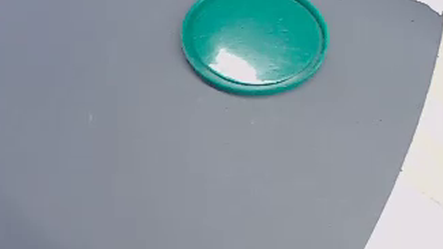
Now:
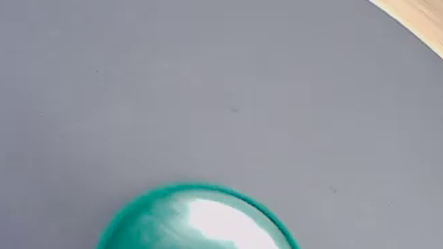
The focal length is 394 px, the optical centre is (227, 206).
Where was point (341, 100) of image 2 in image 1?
out of view
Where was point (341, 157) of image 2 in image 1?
out of view
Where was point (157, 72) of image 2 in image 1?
out of view
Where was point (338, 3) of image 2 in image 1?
out of view
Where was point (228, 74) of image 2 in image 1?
out of view
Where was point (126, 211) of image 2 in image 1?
out of view
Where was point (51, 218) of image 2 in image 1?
[150, 13]
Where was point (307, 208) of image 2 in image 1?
out of view
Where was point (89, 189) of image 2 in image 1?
out of view
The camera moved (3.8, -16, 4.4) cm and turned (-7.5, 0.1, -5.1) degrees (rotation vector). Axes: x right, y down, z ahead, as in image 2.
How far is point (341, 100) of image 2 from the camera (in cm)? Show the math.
Match in image 1: out of view, so can't triangulate
Depth ≈ 14.6 cm
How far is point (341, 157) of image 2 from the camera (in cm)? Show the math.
Match in image 1: out of view, so can't triangulate
Depth ≈ 14.5 cm
